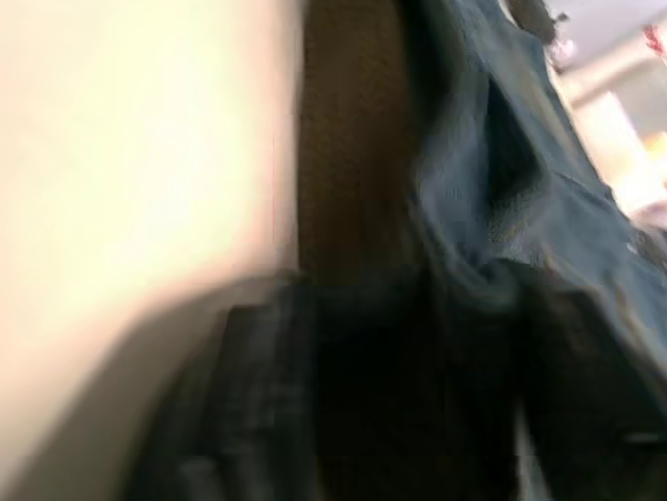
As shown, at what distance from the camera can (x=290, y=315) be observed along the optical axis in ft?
0.24

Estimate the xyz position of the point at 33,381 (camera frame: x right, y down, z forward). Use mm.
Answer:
(-38, 17, 67)

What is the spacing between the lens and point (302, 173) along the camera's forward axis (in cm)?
12.1

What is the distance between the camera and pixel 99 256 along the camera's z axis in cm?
7.8

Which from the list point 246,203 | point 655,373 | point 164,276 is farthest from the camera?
point 246,203

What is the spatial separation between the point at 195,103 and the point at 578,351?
3.47 inches

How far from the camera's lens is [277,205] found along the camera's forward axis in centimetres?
11.5

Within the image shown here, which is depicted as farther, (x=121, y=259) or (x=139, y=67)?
(x=139, y=67)

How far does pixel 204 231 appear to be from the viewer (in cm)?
9.7

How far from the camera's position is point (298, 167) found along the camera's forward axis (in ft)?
0.40

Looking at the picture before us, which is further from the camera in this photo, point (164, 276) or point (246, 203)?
point (246, 203)

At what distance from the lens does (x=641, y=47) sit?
0.79 m

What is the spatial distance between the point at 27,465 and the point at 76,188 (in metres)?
0.04

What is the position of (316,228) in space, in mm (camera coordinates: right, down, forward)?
(-4, -5, 109)

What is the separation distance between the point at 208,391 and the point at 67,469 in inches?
0.92

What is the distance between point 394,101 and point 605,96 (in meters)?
0.73

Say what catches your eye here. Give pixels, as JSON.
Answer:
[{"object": "belt", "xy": [360, 212]}]

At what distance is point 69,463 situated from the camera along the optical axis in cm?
6.7
